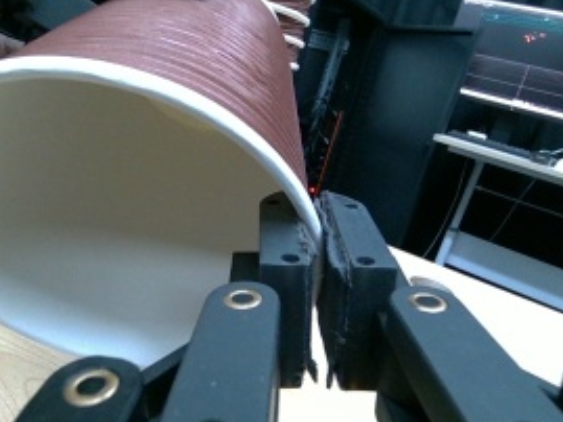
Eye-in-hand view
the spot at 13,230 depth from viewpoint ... 14cm
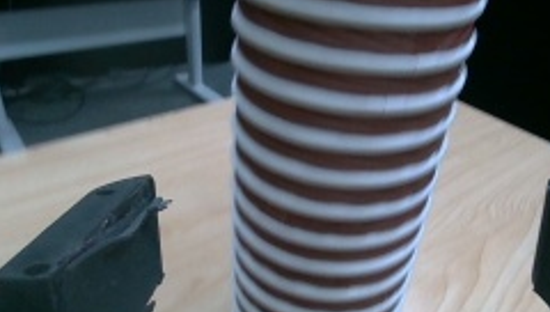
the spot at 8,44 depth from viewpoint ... 171cm
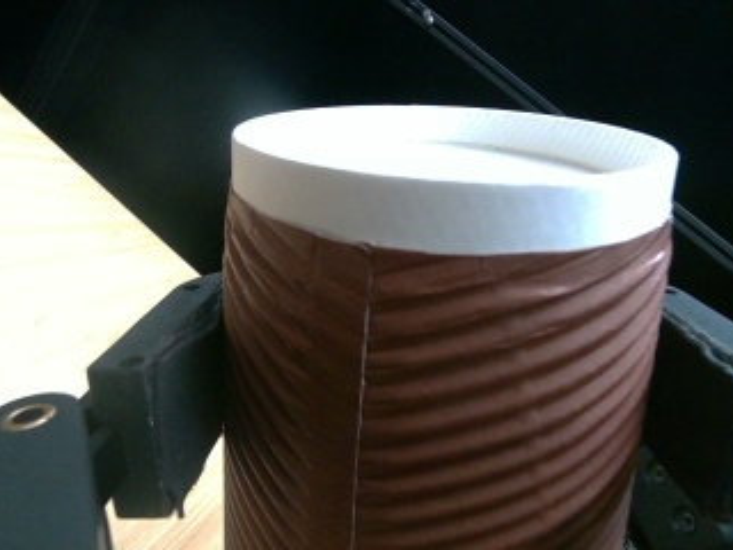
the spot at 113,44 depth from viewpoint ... 122cm
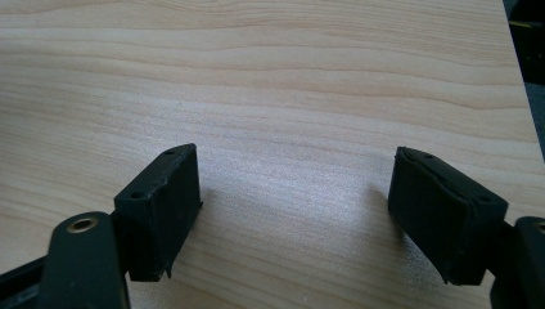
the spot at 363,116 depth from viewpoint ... 12cm
